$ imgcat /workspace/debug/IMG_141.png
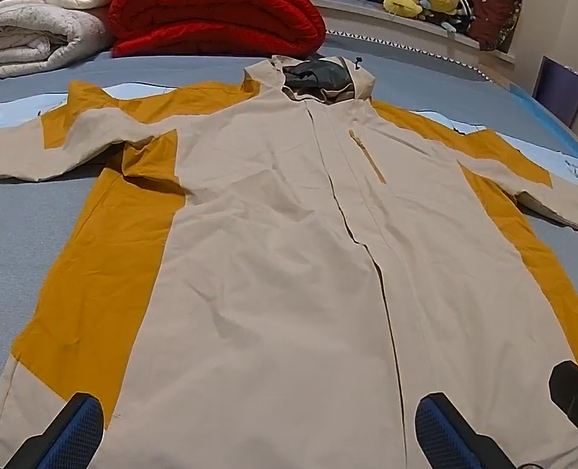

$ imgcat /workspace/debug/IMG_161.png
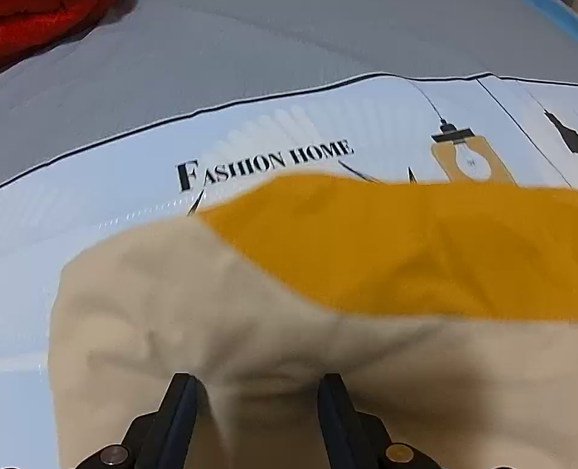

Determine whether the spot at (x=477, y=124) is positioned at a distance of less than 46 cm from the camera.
Yes.
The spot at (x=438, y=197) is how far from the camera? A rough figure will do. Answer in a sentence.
It's roughly 12 cm from the lens.
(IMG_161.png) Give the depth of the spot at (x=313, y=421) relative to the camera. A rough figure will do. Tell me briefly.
About 11 cm.
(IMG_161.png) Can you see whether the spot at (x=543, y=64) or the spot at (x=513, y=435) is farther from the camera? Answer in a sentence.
I think the spot at (x=543, y=64).
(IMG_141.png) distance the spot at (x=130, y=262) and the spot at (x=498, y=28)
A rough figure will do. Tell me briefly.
Estimated: 170 cm.
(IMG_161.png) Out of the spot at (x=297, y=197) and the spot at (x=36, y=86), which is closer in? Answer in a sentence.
The spot at (x=297, y=197) sits closer.
